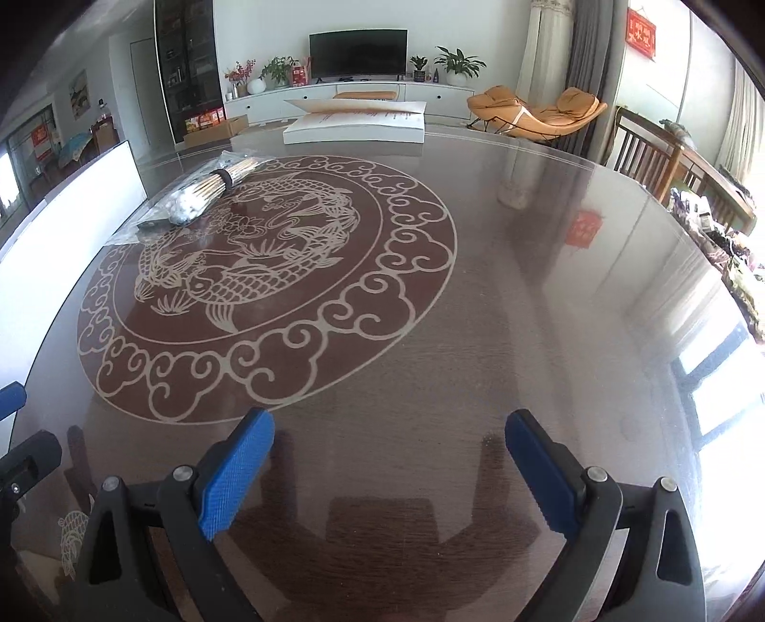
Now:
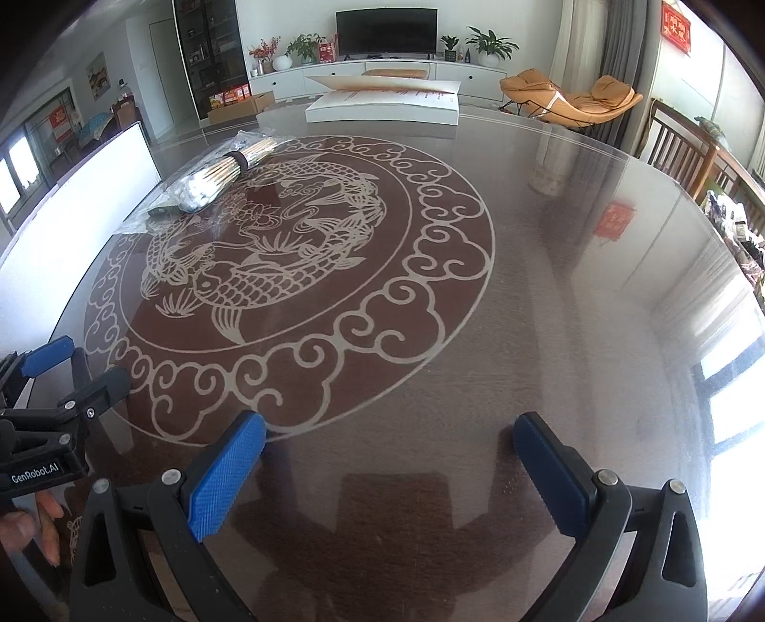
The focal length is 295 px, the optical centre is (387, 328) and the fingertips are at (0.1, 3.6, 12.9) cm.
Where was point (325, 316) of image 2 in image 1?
[309, 306]
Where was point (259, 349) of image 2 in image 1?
[251, 336]
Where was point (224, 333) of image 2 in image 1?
[217, 325]
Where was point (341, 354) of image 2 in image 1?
[325, 336]
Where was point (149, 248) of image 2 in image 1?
[141, 257]
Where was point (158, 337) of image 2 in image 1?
[153, 333]
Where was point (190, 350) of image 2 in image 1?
[186, 341]
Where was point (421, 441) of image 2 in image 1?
[400, 403]
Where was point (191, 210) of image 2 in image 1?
[181, 222]
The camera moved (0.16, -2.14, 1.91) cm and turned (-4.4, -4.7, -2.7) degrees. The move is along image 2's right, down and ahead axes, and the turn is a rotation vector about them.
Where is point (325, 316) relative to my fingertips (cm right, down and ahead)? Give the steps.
Match in image 1: (309, 306)
Lens distortion: small
With the camera's turn undone = (309, 306) rotated by (4.4, 4.7, 2.7) degrees = (335, 281)
Shift in y = 281 - 316 = -35 px
Pixels from centre = 281 - 328 = -47 px
Depth = (focal length × move down - pixels from centre × move ahead) / shift = (295 × (-2.14) - (-47) × 1.91) / (-35) = (-631.3 - (-89.77)) / (-35) = -541.53 / (-35) = 15.5 cm
Right of the camera = (x - centre x) × depth / focal length = (325 - 387) × 15.5 / 295 = -3.3 cm
Down from the camera = (y - centre y) × depth / focal length = (316 - 328) × 15.5 / 295 = -0.6 cm
From the fingertips = (right, down, depth) - fingertips = (-3.3, -0.6, 15.5) - (0.1, 3.6, 12.9) = (-3.4, -4.2, 2.6) cm
If I closed now, would that point be between the fingertips? no
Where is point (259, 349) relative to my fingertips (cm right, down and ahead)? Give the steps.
Match in image 1: (251, 336)
Lens distortion: small
With the camera's turn undone = (251, 336) rotated by (4.4, 4.7, 2.7) degrees = (279, 308)
Shift in y = 308 - 349 = -41 px
Pixels from centre = 308 - 328 = -20 px
Depth = (focal length × move down - pixels from centre × move ahead) / shift = (295 × (-2.14) - (-20) × 1.91) / (-41) = (-631.3 - (-38.2)) / (-41) = -593.1 / (-41) = 14.5 cm
Right of the camera ≈ -6.7 cm
Down from the camera ≈ 1.1 cm
From the fingertips = (right, down, depth) - fingertips = (-6.7, 1.1, 14.5) - (0.1, 3.6, 12.9) = (-6.8, -2.5, 1.6) cm
If I closed now, would that point be between the fingertips? no
